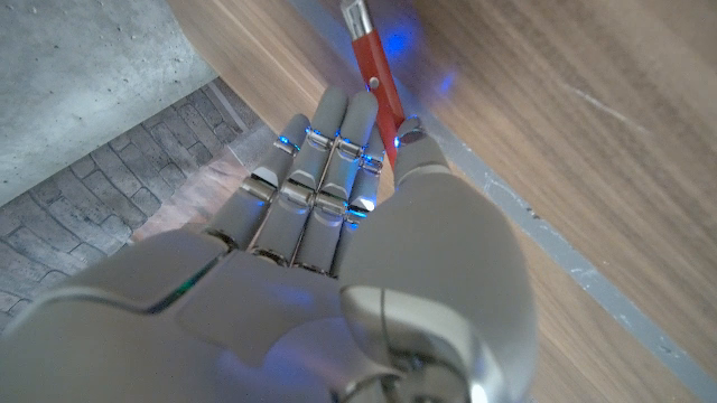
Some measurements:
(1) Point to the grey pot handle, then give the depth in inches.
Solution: No grey pot handle in view, so I can't say.
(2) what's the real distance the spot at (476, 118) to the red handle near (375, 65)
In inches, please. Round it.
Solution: 2 inches
